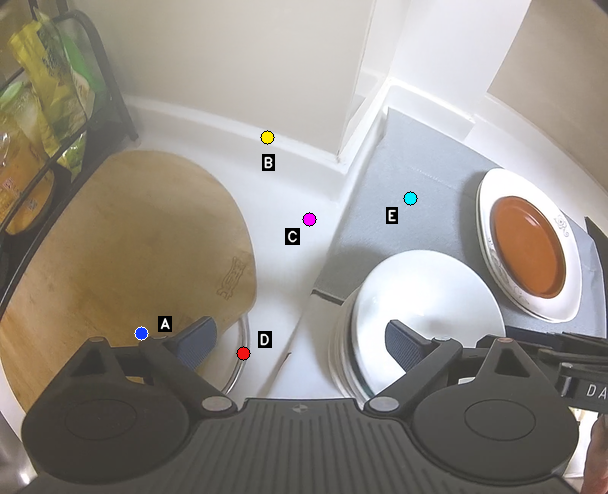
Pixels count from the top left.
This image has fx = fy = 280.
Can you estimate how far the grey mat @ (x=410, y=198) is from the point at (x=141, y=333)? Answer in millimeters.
Best guess: 314 mm.
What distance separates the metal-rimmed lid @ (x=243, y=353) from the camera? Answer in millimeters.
Looks like 226 mm.
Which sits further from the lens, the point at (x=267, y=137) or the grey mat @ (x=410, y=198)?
The grey mat @ (x=410, y=198) is more distant.
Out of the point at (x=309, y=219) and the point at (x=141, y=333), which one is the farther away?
Looks like the point at (x=309, y=219).
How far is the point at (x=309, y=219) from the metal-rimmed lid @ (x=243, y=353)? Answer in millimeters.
roughly 148 mm
